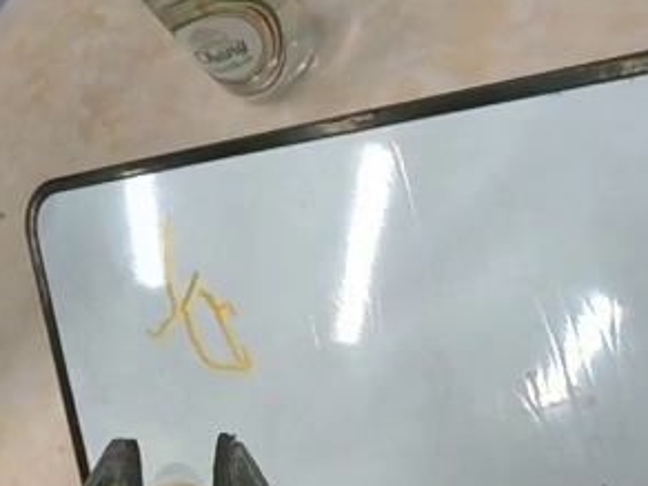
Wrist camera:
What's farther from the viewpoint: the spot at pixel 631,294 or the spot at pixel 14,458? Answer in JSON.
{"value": "spot at pixel 14,458"}
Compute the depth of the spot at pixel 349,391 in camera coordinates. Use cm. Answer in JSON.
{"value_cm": 29.9}
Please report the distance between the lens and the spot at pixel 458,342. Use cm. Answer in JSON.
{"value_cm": 28.2}
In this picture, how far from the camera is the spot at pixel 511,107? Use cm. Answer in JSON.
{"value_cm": 25.1}
